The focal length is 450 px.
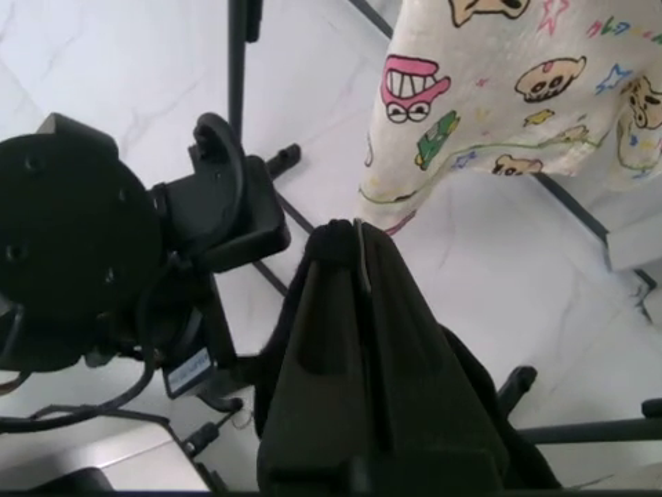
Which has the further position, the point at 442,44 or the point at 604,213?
the point at 604,213

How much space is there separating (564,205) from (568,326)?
327mm

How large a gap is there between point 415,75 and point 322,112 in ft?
2.981

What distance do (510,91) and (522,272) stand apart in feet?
2.793

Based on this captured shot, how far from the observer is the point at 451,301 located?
3.332 ft

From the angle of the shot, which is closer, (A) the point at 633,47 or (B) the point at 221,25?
(A) the point at 633,47

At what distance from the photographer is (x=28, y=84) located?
1.015 meters

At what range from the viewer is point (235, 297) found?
91.9cm

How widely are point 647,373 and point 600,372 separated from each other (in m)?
0.122

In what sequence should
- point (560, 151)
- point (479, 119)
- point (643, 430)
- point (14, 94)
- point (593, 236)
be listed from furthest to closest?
point (593, 236) → point (14, 94) → point (643, 430) → point (560, 151) → point (479, 119)

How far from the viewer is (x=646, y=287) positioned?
1.124 m

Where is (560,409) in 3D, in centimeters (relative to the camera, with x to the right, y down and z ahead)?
(49.0, 34.3, 96.5)

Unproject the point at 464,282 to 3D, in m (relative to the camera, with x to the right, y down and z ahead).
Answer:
(0.306, 0.078, 1.042)

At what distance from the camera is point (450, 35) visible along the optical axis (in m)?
0.267

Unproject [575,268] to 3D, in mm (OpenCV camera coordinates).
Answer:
(603, 49, 1119)

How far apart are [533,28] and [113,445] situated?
617 mm

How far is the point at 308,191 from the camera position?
41.70 inches

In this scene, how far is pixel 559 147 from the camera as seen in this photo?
1.290ft

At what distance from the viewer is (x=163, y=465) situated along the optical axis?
0.555 meters

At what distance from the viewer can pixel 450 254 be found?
1066 millimetres

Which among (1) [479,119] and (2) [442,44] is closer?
(2) [442,44]

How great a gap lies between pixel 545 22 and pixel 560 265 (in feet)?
3.177

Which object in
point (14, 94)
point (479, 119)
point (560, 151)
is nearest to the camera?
point (479, 119)
